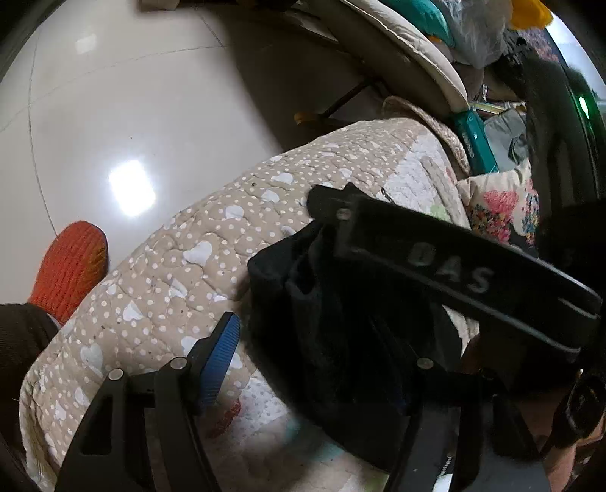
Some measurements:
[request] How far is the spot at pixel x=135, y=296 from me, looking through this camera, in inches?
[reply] roughly 4.0 in
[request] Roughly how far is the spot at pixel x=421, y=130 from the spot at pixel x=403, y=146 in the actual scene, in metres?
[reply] roughly 0.123 m
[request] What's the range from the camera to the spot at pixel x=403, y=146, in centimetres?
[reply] roughly 27.2 cm
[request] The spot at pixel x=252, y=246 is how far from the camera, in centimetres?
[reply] roughly 13.6 cm
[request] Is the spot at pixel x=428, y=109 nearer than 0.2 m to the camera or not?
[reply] nope
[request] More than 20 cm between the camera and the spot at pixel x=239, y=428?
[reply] nope
